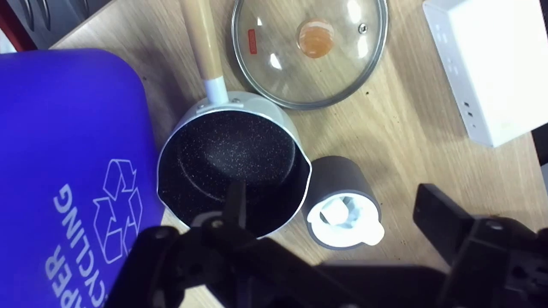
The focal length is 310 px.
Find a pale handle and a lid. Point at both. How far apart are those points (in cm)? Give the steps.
Pale handle: pixel (206, 32), depth ~ 27.8 cm
Lid: pixel (309, 42), depth ~ 30.4 cm
Difference in the image plane ~ 9.4 cm
Depth difference = 30.4 - 27.8 = 2.6 cm
Total distance = sqrt(difference in the image plane**2 + depth difference**2) = sqrt(9.4**2 + 2.6**2) = 9.8 cm
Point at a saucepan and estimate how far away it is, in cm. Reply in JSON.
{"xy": [233, 143], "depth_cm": 40.8}
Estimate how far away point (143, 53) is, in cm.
36.1
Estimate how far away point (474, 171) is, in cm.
44.4
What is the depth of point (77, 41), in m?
0.352
